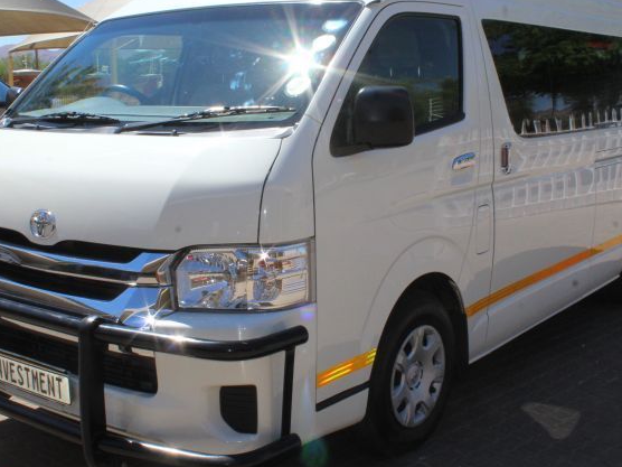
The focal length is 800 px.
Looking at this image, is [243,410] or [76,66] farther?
[76,66]

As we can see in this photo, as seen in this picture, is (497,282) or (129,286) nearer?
(129,286)

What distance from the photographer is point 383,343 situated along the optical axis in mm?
3551

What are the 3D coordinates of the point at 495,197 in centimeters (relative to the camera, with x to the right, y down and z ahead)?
(99, -19, 426)

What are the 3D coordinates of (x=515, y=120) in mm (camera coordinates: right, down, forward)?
(1151, -637, 4450)

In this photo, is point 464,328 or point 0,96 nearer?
point 464,328

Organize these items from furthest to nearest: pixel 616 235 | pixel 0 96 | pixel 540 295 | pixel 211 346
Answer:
pixel 0 96
pixel 616 235
pixel 540 295
pixel 211 346

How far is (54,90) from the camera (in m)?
4.18

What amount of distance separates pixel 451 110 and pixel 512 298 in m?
1.28

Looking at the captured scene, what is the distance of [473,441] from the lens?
4130 mm

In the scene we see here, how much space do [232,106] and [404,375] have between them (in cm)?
149

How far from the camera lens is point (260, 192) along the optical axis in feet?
9.59

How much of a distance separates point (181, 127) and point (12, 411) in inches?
53.7

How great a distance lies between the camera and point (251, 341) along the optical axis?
2850mm

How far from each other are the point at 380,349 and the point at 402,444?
584 mm

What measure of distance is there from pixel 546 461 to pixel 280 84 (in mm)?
2248

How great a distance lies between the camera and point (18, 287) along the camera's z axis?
333 centimetres

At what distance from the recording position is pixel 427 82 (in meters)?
3.84

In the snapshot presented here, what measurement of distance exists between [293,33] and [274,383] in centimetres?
156

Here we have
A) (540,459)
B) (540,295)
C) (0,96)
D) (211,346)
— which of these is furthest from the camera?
(0,96)

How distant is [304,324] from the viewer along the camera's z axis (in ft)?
9.96

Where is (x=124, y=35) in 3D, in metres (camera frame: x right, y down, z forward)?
(-0.99, -1.06, 4.21)

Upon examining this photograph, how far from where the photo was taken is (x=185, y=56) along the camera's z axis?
3.85 meters
